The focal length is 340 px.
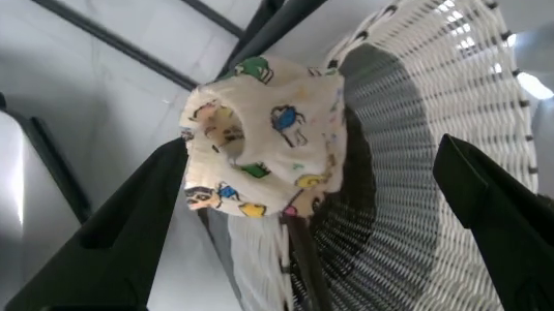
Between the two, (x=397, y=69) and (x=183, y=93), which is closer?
(x=397, y=69)

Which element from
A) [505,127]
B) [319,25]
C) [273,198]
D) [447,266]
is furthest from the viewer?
[319,25]

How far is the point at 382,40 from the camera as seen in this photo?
0.41 m

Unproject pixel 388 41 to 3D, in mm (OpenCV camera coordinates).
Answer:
(140, -143, 415)

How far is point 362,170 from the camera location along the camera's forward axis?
0.61 m

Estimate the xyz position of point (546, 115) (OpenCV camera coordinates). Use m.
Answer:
(0.792, -0.119, 0.953)

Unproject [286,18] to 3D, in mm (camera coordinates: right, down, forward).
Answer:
(10, -138, 336)

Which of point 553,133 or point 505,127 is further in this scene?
point 553,133

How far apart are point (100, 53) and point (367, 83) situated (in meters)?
0.46

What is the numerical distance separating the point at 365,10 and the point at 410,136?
0.39m

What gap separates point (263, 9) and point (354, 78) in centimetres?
26.6

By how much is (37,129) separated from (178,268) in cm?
36.6

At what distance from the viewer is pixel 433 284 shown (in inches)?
18.11

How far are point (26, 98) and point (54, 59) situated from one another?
0.08 meters

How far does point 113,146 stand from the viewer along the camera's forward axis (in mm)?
618

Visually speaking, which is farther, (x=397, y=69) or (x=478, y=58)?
(x=397, y=69)

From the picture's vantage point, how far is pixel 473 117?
0.39 metres

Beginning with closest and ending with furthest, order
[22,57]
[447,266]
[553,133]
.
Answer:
[447,266], [22,57], [553,133]

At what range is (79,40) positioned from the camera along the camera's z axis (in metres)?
0.58

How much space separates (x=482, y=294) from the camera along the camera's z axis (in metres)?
0.39

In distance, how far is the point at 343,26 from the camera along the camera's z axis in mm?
732

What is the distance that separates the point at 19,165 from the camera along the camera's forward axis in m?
0.37

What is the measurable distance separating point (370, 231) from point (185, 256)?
0.35 m
